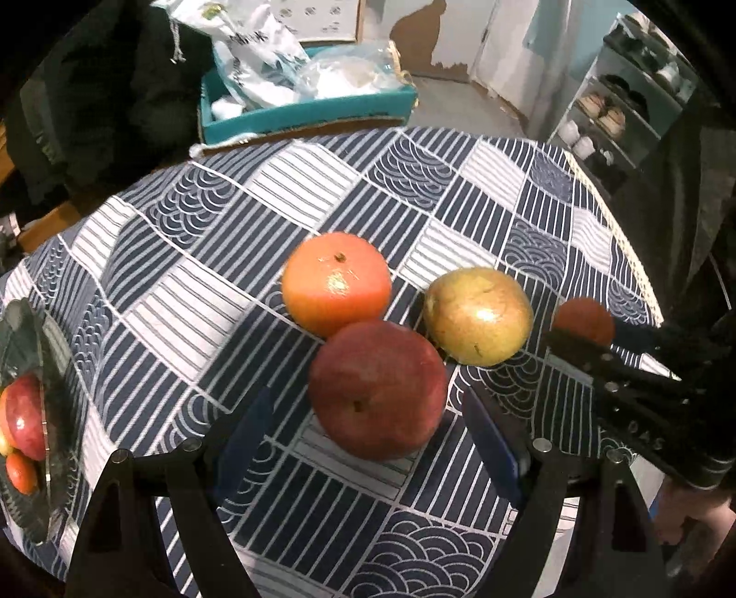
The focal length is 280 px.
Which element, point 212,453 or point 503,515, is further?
point 503,515

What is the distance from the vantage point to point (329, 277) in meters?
0.149

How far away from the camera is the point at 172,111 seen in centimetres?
34.4

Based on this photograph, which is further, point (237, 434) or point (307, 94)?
point (307, 94)

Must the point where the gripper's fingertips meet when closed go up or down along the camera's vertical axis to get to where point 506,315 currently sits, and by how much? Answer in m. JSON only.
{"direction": "up", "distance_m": 0.032}

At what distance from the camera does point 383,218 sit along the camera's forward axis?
234mm

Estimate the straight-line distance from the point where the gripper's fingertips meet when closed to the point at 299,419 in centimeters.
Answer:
6.3

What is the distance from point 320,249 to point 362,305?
39 millimetres

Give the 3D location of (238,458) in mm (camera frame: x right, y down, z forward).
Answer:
(-41, 47, 74)

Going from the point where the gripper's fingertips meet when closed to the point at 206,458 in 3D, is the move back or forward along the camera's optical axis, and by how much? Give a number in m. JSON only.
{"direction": "back", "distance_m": 0.067}

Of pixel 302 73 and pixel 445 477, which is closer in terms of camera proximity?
pixel 445 477

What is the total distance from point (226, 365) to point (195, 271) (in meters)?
0.078

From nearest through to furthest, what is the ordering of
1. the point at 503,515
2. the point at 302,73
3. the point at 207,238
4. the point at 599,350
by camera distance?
the point at 599,350 < the point at 503,515 < the point at 207,238 < the point at 302,73

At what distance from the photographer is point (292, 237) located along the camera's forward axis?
21.3 cm

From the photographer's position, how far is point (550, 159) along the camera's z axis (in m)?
0.293

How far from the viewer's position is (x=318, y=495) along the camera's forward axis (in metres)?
0.142

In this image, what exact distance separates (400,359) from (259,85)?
0.478 metres

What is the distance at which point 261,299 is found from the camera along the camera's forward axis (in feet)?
0.624

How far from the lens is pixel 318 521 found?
133 millimetres

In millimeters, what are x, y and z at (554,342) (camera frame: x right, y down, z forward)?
(116, 20, 145)

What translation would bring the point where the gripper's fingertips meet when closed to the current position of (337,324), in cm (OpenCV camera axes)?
(-1.5, -2.7, 2.5)

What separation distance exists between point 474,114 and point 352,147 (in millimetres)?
1285

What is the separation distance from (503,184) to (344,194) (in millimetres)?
181

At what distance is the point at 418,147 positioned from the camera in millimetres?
255

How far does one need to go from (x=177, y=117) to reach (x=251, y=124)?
0.833 ft

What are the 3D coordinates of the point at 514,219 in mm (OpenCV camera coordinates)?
(158, -96, 259)

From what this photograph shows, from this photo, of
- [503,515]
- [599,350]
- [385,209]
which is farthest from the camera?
[385,209]
